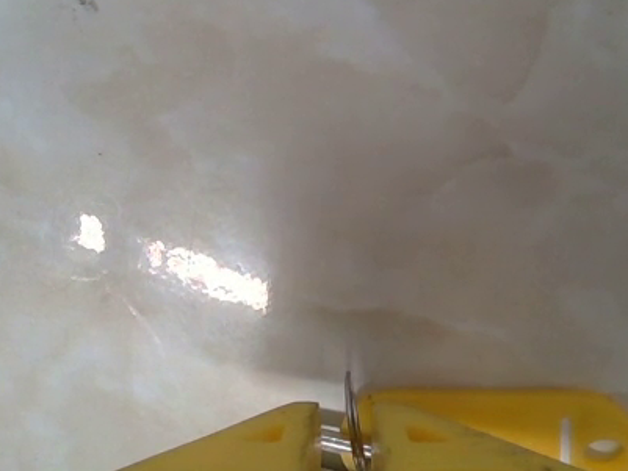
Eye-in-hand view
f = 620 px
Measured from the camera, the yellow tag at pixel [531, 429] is 9.7cm away.
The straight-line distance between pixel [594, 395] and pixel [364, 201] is 4.8cm.
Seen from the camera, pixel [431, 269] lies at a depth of 9.5cm.
